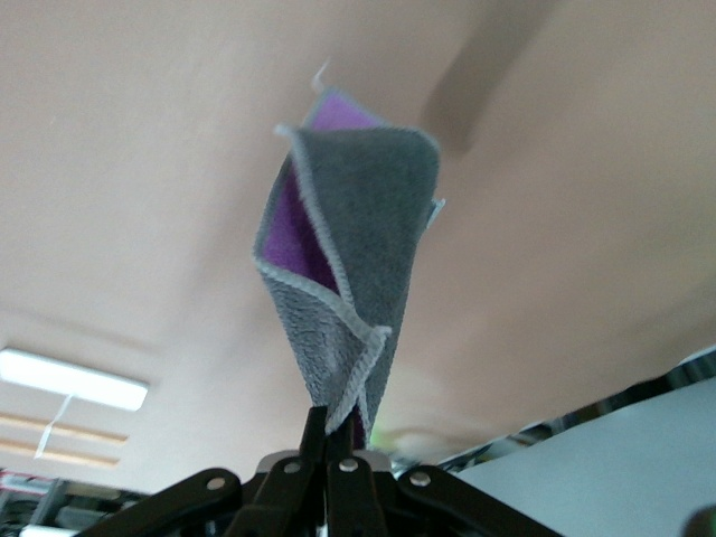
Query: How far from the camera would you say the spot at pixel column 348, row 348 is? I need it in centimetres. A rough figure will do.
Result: 15 cm.
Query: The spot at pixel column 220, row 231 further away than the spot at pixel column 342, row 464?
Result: Yes.
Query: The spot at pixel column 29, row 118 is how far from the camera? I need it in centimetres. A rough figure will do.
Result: 41 cm.
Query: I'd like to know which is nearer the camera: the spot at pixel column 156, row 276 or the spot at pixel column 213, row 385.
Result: The spot at pixel column 156, row 276.
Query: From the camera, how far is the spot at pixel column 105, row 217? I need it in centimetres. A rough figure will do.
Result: 49 cm.
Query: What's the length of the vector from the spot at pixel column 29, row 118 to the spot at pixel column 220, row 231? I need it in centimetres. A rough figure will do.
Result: 21 cm.
